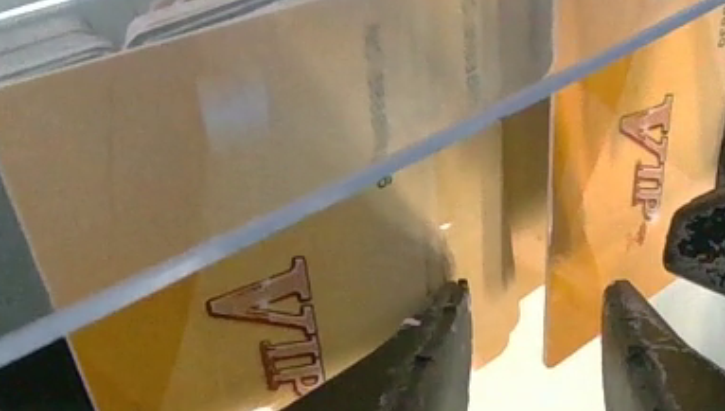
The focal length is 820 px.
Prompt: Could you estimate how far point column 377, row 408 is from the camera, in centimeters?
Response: 9.0

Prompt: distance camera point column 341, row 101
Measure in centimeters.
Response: 11.1

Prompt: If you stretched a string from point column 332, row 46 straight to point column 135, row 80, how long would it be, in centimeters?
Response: 2.5

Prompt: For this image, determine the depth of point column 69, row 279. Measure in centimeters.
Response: 10.0

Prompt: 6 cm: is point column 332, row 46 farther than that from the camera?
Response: yes

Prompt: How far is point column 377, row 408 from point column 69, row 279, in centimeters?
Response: 3.8

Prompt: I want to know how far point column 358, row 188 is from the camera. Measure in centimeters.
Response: 11.3

